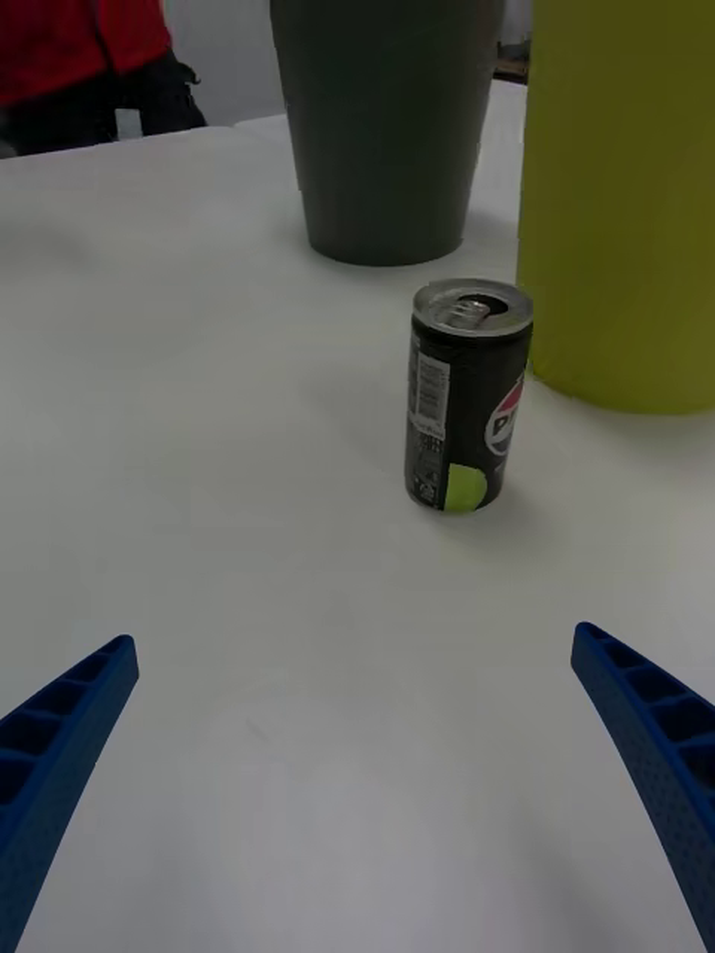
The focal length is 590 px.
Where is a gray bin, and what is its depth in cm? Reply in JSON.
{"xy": [386, 134], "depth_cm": 45.6}
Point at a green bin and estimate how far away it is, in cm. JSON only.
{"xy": [627, 195], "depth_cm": 28.4}
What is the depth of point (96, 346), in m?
0.416
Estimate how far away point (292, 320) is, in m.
0.461
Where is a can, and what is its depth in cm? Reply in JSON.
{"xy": [466, 399], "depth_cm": 24.9}
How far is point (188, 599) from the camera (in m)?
0.248
